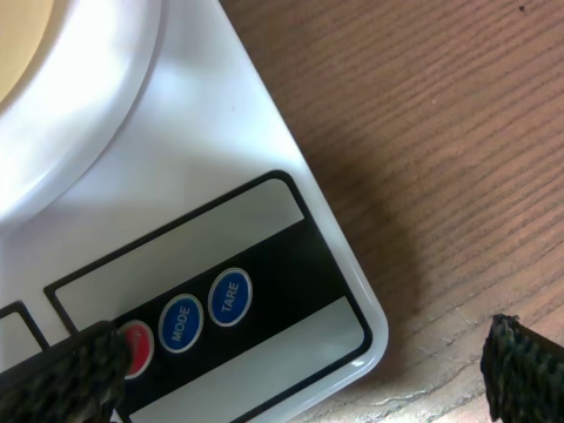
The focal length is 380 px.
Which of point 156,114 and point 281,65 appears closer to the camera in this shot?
point 156,114

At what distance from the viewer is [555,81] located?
12.7 centimetres

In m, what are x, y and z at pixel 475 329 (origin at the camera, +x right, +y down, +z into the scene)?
(0.063, 0.038, 0.119)

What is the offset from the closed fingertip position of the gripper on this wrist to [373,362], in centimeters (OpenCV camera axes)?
(2.0, 0.8, 0.9)

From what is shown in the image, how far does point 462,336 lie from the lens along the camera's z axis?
11.9 centimetres

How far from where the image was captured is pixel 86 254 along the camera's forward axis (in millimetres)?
99

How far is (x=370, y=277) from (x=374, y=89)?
0.205ft

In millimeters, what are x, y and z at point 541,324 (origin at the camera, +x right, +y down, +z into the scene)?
(86, 38, 120)

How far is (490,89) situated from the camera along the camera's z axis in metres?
0.127

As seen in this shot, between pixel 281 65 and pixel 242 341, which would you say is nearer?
pixel 242 341

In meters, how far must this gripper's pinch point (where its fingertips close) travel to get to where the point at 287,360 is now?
0.010

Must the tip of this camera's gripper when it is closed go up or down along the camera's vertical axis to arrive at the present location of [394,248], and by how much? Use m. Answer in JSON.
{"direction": "up", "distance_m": 0.022}

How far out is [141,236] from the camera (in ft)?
0.326

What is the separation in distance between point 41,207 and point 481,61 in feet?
0.461

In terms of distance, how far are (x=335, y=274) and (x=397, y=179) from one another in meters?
0.042

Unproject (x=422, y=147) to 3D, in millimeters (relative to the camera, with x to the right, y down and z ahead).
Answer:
(47, -21, 125)

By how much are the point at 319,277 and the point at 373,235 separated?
0.097 ft

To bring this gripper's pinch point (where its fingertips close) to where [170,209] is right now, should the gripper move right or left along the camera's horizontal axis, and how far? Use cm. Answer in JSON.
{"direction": "left", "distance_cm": 3.4}

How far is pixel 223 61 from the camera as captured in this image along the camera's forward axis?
0.103 metres

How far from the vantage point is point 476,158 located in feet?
0.408

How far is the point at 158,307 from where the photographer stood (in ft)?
0.326

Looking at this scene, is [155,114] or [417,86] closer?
[155,114]

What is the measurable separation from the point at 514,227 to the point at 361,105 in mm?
66

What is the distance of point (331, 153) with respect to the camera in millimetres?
124

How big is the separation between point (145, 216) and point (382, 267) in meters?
0.072
